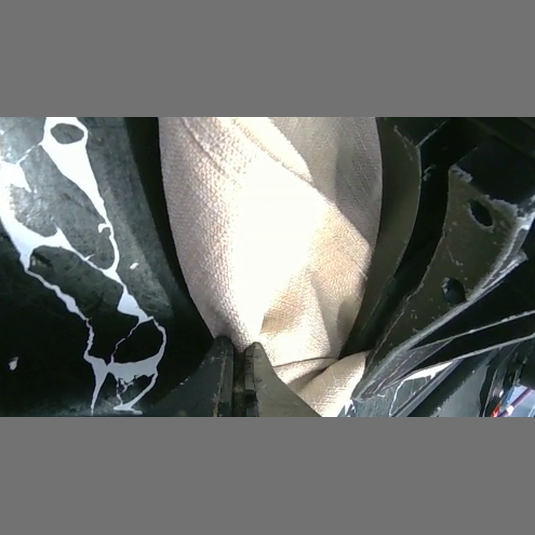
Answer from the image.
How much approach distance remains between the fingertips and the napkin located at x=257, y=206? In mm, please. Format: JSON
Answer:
{"value_mm": 18}
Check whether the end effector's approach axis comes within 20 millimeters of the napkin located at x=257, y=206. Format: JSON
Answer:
{"value": false}
